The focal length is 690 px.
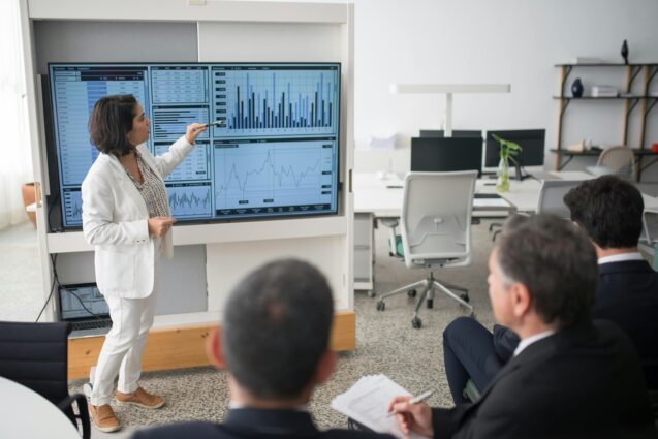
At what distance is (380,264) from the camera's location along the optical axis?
606 centimetres

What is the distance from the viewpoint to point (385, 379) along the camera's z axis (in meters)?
2.11

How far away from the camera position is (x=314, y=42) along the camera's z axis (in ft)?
12.4

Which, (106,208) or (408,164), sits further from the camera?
(408,164)

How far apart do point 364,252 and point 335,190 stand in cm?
128

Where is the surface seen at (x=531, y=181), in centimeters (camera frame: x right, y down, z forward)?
(177, -33, 600)

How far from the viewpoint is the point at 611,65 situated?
827 cm

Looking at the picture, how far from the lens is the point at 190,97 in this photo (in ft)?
11.7

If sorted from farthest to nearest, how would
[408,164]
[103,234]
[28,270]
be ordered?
[408,164] → [28,270] → [103,234]

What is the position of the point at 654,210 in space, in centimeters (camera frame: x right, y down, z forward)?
(227, -6, 480)

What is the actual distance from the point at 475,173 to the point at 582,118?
15.2 ft

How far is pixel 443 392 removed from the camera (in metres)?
3.62

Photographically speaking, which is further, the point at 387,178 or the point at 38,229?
the point at 387,178

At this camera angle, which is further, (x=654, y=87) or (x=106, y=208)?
(x=654, y=87)

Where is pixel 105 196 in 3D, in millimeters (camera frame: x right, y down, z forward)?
(-981, -100, 3018)

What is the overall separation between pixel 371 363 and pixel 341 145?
4.18 feet

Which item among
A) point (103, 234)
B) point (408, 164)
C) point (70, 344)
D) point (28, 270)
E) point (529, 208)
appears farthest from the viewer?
point (408, 164)

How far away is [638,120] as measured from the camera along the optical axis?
8.51 m

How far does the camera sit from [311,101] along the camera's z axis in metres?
3.76

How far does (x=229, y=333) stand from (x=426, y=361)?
3.08 meters

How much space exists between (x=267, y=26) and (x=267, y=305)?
2887 mm

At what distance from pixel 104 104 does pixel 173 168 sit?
1.80ft

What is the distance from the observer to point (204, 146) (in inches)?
143
